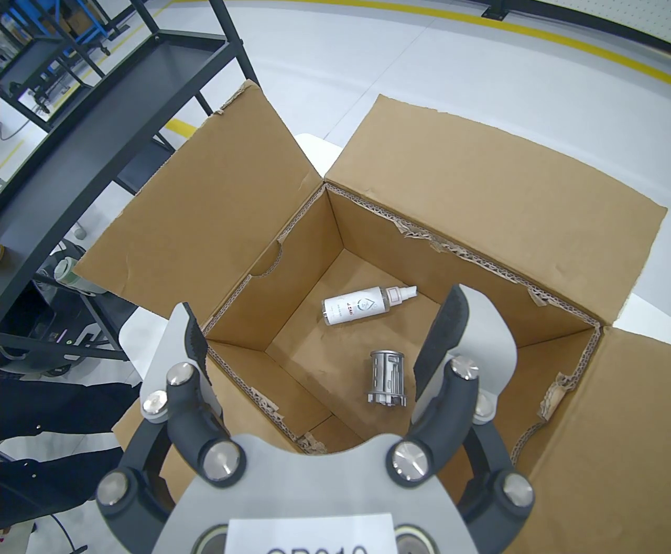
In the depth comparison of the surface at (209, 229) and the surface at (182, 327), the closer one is the surface at (182, 327).
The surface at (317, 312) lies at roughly forty centimetres from the camera.
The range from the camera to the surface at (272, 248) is twenty-nine centimetres.
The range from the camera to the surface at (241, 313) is thirty centimetres.
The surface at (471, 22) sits one hundred forty-nine centimetres from the camera.
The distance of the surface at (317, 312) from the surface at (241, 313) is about thirteen centimetres.
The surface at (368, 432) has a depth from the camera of thirty-three centimetres.
